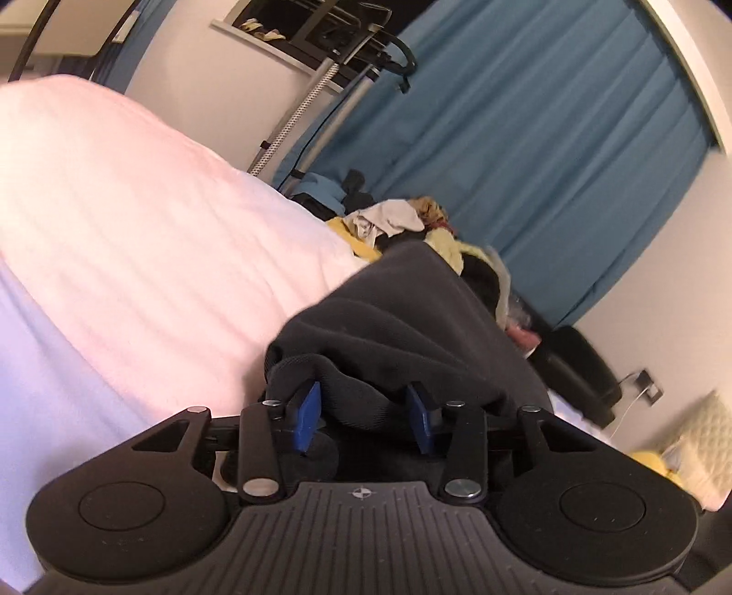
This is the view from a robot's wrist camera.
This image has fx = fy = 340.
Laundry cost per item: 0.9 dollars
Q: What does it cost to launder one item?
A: 0.9 dollars
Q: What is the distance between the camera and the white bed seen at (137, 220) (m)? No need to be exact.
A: 0.22 meters.
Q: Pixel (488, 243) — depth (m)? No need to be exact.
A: 1.47 meters.
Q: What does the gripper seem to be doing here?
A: Handling a dark piece of cloth
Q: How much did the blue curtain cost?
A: I can't tell the curtain's price from a photo.
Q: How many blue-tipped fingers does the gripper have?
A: There are two blue-tipped fingers.
